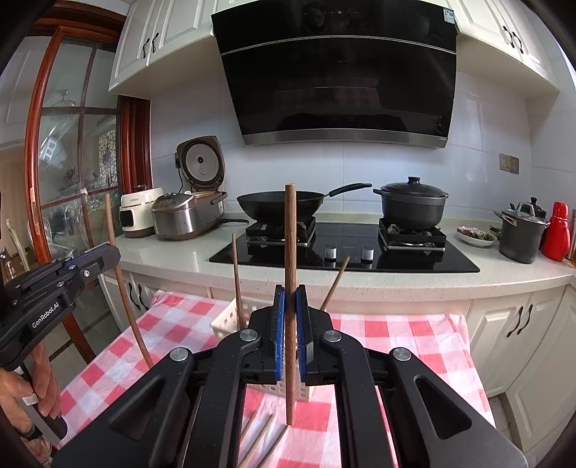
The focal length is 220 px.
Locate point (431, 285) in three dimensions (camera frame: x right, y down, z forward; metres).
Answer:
(0.328, 0.110, 0.429)

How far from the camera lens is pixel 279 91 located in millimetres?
721

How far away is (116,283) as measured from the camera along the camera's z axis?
2.449ft

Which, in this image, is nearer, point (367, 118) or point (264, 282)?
point (264, 282)

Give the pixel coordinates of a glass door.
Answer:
[71, 162]

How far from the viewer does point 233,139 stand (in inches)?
40.16

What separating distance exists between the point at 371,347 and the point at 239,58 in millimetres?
996

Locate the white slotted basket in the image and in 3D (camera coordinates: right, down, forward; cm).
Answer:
(226, 320), at (-9.6, 12.6, 31.4)

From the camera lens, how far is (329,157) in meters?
0.95

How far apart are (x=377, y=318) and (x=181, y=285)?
55.8 cm

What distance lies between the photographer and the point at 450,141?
30.74 inches

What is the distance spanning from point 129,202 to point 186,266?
565 mm

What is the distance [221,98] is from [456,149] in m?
1.21

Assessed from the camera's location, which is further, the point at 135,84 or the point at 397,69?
the point at 135,84

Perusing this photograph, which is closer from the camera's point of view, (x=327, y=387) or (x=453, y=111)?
(x=327, y=387)

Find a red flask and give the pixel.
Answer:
(556, 230)

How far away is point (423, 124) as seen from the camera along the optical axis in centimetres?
68.9

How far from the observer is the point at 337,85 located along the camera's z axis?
66.5 centimetres

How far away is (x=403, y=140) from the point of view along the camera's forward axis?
77.1cm

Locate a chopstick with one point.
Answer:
(236, 274)

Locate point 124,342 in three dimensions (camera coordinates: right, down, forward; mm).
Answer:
(-404, 255, 387)
